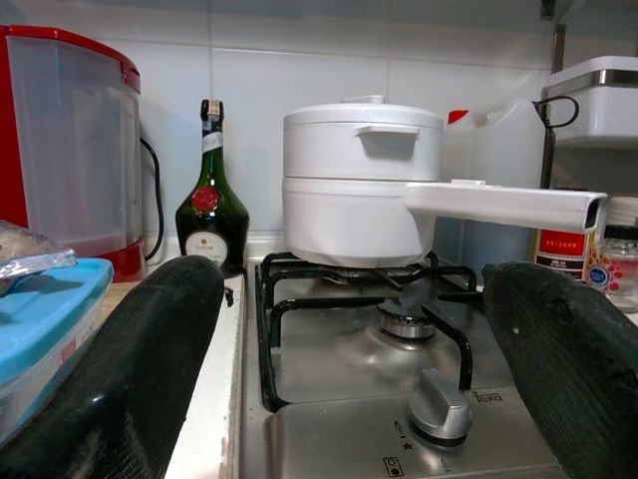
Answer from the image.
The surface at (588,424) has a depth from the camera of seven centimetres.
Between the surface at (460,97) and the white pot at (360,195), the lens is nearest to the white pot at (360,195).
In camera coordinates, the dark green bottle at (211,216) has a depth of fifty-two centimetres.
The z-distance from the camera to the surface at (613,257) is forty-six centimetres.
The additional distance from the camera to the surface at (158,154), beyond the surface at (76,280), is thirty-eight centimetres.
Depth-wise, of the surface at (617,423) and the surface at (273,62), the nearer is the surface at (617,423).
